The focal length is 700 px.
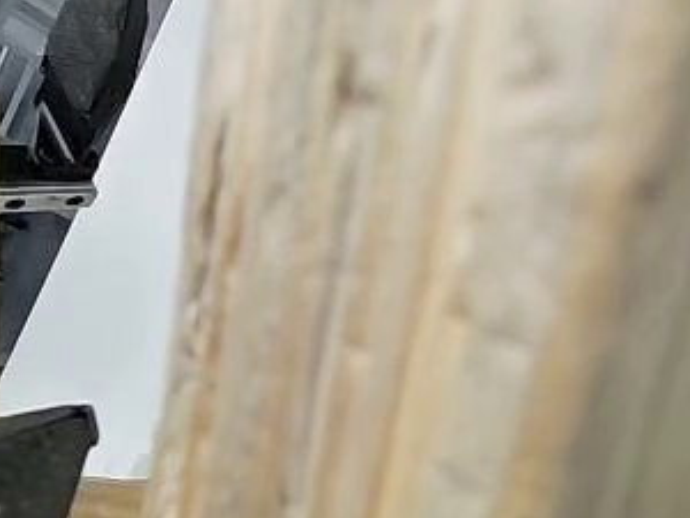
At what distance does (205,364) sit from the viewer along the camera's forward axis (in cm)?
7.0

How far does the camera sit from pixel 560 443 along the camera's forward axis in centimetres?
4.1

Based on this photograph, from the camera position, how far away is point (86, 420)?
0.11m

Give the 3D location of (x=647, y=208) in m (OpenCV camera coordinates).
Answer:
(0.018, -0.003, 0.041)

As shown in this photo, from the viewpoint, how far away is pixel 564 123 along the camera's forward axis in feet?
0.14

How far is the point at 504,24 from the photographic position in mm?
47

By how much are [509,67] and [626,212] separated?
1.2cm

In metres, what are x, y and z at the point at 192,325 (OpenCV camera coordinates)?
(-0.016, 0.007, 0.072)

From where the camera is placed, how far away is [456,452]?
45 millimetres

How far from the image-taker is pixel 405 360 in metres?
0.05

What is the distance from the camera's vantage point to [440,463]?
0.05 m

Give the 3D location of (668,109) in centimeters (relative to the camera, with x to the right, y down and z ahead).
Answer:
(1.9, -0.8, 4.1)

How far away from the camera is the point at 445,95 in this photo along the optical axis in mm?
51
